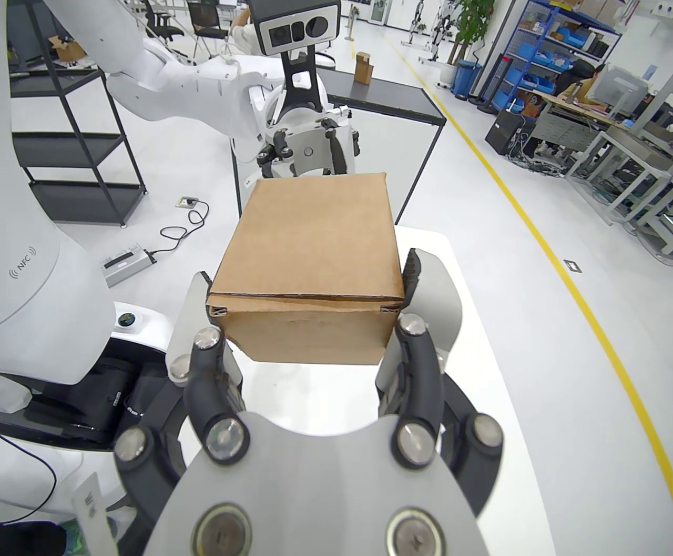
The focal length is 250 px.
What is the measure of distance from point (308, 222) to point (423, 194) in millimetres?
2250

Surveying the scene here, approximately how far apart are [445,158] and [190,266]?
8.750 ft

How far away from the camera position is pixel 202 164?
1.91 metres

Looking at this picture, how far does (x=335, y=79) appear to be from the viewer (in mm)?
905

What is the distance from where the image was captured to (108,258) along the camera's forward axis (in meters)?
1.13

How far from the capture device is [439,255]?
0.71 m

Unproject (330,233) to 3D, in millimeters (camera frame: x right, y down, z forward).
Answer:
(3, -18, 119)

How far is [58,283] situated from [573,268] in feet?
8.99

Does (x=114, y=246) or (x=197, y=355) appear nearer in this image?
(x=197, y=355)

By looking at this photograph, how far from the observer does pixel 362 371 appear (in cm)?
48.1

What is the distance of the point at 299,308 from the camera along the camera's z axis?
98 mm

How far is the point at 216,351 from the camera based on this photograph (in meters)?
0.08

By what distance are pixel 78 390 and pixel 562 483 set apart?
6.070ft

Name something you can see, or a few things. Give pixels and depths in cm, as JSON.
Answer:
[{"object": "carton", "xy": [309, 248], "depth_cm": 11.4}]

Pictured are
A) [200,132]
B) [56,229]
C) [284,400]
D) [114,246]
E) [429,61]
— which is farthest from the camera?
[429,61]

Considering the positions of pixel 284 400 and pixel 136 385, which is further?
pixel 136 385

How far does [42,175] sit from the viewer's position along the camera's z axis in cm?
154.2

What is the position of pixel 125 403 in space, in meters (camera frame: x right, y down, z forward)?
(-0.603, 0.401, 0.763)
